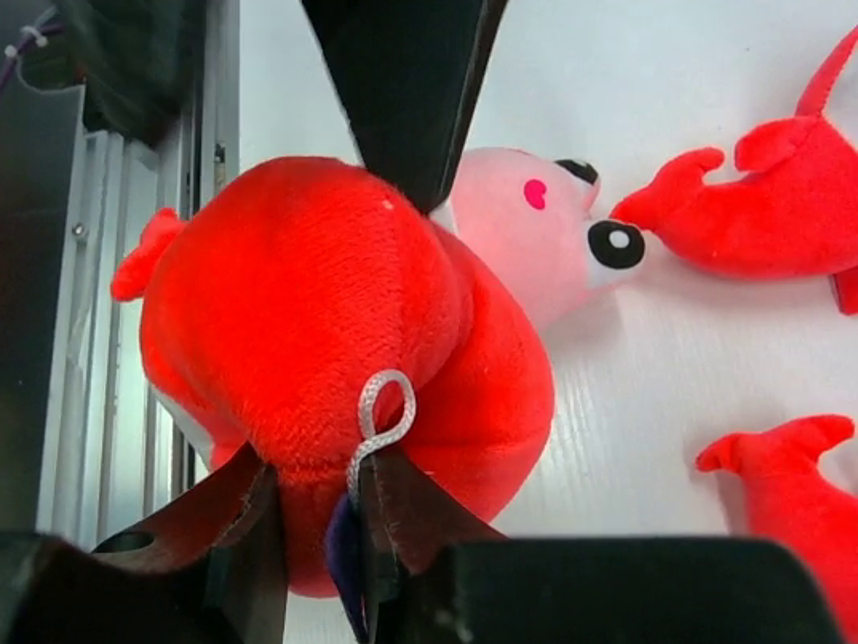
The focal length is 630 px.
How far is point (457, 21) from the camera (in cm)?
12.5
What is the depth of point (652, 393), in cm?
33.4
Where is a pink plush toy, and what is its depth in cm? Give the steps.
Location: (518, 206)
Edges: (472, 150), (603, 288)
Apparent size = √((603 − 472)² + (288 − 150)²) = 190 px
True size ≈ 9.2 cm
Distance from the camera = focal length × true size / apparent size = 630 × 9.2 / 190 = 30.5 cm
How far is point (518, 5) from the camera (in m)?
0.438
